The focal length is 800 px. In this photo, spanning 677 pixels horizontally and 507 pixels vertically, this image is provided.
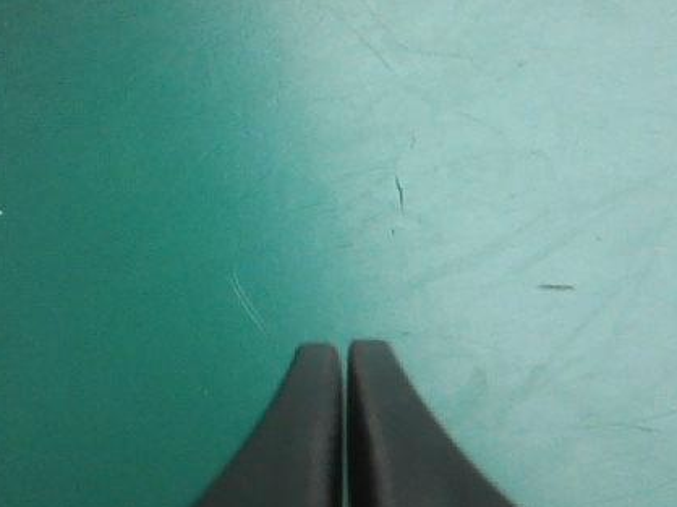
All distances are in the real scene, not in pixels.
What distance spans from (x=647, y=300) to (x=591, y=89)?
0.209 feet

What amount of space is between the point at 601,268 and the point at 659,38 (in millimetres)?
73

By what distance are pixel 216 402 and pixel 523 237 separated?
0.321ft

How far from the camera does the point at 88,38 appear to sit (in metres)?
0.254

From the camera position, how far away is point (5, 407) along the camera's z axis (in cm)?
23.0

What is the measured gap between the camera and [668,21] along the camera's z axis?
23.8cm

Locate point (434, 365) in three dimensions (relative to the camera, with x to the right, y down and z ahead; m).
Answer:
(0.026, 0.031, 0.224)

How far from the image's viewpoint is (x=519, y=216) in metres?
0.230

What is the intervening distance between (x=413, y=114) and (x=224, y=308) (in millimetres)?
81

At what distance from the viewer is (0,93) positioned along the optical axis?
0.828ft

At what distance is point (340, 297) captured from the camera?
0.752ft

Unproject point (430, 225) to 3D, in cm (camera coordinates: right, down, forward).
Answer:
(2.6, -0.8, 23.2)

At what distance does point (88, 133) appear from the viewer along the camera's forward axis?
24.6cm

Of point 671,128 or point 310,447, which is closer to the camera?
point 310,447

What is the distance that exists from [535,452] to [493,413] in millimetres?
14

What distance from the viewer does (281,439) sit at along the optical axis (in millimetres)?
90

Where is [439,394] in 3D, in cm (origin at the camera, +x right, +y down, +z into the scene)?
(2.7, 3.8, 22.2)

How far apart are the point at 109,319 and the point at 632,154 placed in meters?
0.158

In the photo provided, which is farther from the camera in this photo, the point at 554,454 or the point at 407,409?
the point at 554,454

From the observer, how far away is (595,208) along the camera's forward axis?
0.229 metres
